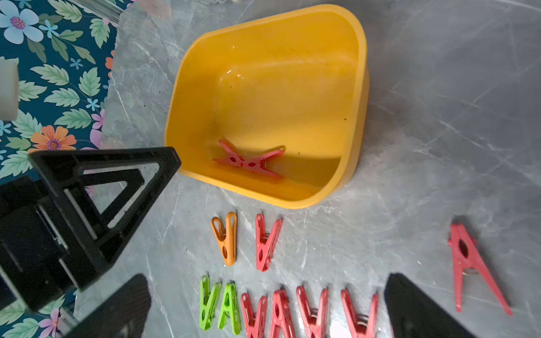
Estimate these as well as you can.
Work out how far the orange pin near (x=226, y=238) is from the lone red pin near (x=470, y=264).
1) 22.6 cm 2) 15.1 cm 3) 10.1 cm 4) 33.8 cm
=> 1
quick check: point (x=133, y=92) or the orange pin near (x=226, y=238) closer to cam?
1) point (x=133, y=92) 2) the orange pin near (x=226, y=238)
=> 2
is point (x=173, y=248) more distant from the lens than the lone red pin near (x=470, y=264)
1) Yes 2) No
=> 1
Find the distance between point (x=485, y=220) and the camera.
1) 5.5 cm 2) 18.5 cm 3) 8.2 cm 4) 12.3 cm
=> 2
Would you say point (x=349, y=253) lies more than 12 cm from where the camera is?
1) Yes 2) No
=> 1
